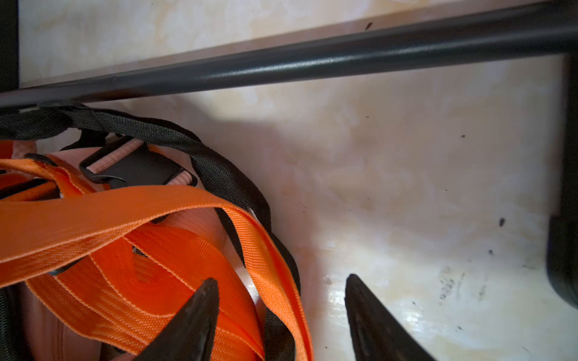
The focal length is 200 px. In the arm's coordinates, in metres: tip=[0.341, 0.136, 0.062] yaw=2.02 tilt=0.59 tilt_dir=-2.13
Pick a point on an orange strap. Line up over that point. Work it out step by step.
Orange strap: pixel (109, 315)
Spot straight below the gripper: (307, 251)
Offset right in the image ≈ -0.113 m
Offset up in the image ≈ -0.032 m
Image right, in the arm's axes = (cos(yaw), sin(yaw)) = (cos(2.02), sin(2.02)) = (-0.434, 0.901)
Image up, in the arm's axes = (-sin(yaw), cos(yaw)) = (-0.901, -0.434)
Move = offset right · image right + offset up · image up = -0.113 · (-0.434, 0.901) + (-0.032) · (-0.901, -0.434) = (0.078, -0.088) m
Goal = tip + move = (0.341, 0.136) + (0.078, -0.088) = (0.419, 0.048) m
Distance to move = √(0.078² + (-0.088)²) = 0.118 m
Lined up before moving (within 0.02 m)? 0.118 ≥ 0.02, so no
